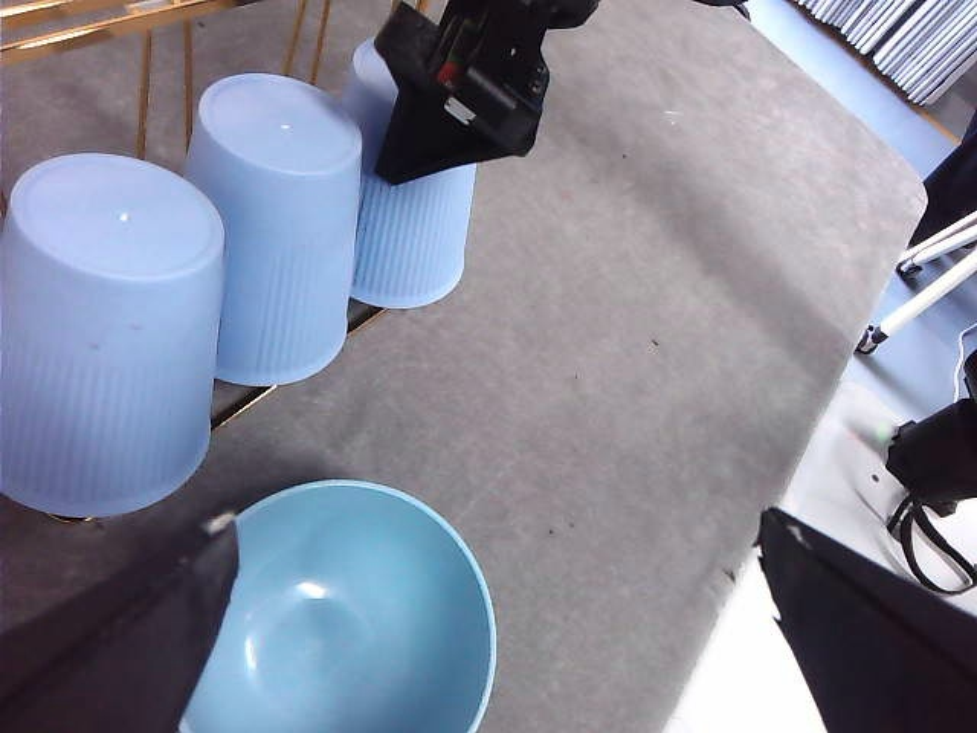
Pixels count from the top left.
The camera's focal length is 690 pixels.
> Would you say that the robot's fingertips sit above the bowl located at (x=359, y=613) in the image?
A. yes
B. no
A
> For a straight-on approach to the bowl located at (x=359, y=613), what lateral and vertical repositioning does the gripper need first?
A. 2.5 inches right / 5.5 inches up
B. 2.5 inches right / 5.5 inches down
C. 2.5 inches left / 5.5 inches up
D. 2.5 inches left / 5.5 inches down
D
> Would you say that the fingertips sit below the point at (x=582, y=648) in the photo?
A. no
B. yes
A
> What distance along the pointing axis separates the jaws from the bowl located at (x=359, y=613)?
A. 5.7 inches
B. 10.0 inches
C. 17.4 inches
A
